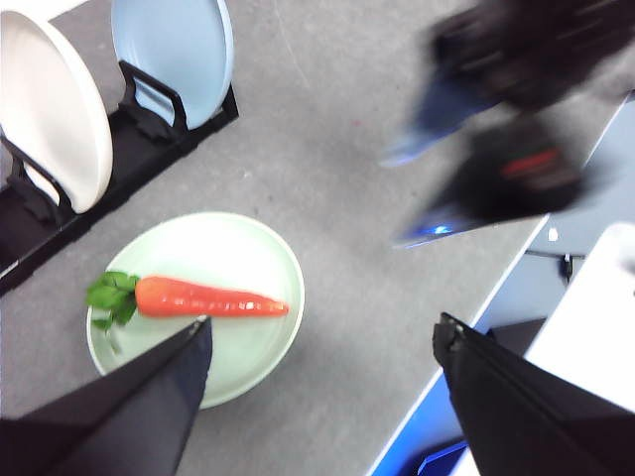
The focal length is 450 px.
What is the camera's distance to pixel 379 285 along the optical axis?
1.510 feet

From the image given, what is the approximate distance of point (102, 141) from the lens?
41.6 centimetres

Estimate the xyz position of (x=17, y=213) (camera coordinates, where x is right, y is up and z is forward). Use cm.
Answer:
(-34.4, 2.8, 50.6)

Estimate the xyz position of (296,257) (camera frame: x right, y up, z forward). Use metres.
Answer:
(-0.031, -0.020, 0.480)

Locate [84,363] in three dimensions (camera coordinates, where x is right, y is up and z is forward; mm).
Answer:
(-223, -116, 421)

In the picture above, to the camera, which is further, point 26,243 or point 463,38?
point 26,243

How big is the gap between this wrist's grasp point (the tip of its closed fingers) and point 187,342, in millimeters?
40

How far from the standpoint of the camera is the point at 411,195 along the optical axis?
0.52 m

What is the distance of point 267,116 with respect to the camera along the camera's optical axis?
593mm

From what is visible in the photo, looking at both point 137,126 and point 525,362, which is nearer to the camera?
point 525,362

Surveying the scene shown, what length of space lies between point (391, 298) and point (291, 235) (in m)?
0.13

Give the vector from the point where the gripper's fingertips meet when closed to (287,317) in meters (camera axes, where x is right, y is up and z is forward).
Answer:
(-0.037, -0.051, 0.308)

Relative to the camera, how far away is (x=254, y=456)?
0.38 meters

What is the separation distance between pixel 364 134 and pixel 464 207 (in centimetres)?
35.1

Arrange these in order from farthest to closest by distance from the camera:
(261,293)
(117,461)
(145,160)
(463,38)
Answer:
(145,160) > (261,293) > (463,38) > (117,461)

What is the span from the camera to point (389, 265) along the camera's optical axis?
0.47 m

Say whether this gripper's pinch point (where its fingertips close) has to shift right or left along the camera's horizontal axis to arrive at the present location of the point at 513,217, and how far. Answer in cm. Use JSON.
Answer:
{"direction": "right", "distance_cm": 9.7}

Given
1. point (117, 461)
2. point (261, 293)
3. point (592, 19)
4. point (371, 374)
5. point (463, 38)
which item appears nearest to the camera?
point (117, 461)

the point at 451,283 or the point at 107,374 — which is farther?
the point at 451,283

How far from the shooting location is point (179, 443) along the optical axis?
0.11m

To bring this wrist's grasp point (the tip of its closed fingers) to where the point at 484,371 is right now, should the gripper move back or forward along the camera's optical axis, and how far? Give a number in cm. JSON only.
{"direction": "back", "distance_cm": 3.1}

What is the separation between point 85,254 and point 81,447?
467mm

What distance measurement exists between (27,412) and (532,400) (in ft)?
1.48

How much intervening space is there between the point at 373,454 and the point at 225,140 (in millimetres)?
399

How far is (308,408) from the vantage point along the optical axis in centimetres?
39.6

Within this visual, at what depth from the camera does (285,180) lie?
1.758ft

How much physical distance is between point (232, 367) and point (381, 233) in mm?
208
